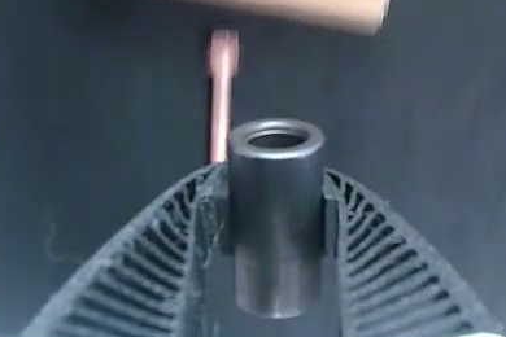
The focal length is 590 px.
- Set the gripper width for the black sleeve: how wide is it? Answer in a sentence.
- Width-wise, the black sleeve comes in at 2.0 cm.
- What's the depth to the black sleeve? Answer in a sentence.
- In this image, the depth of the black sleeve is roughly 11.9 cm.
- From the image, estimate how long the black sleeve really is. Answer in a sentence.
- The estimated length of the black sleeve is 4.2 cm.
